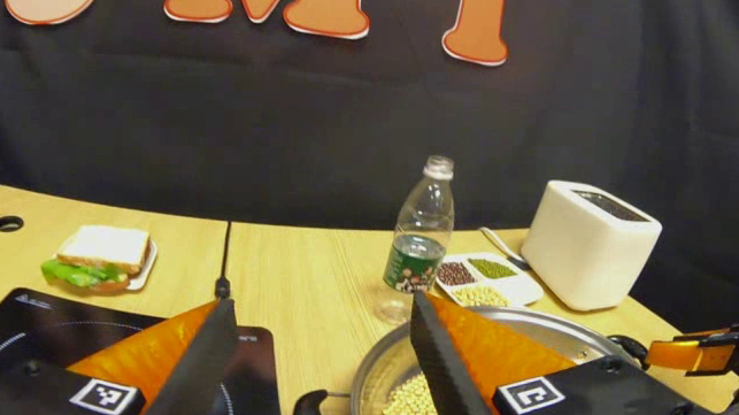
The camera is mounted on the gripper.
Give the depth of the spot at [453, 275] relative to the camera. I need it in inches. 20.4
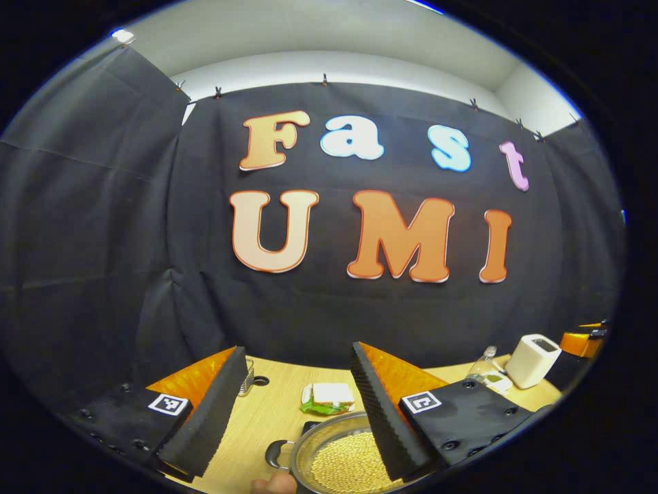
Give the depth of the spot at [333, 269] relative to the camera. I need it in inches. 28.9
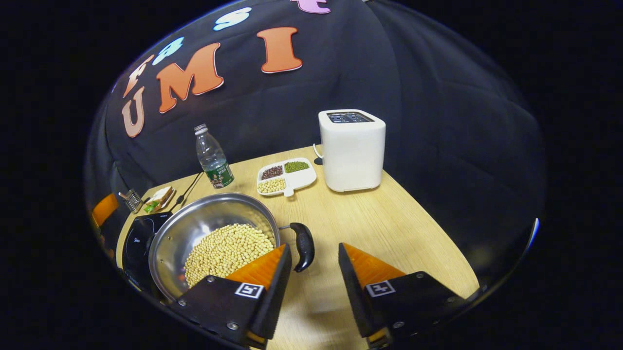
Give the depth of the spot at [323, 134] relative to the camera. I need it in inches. 10.9
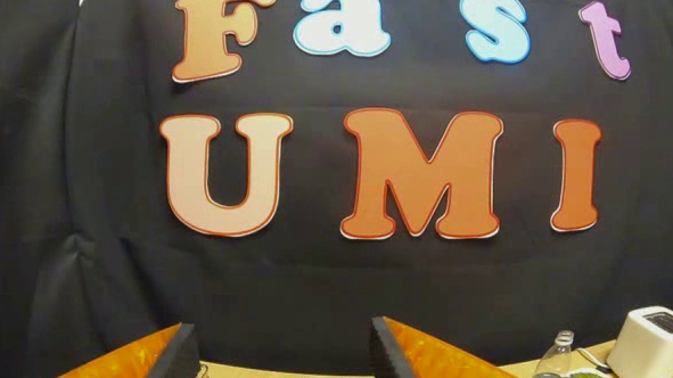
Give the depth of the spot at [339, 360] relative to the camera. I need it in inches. 31.9
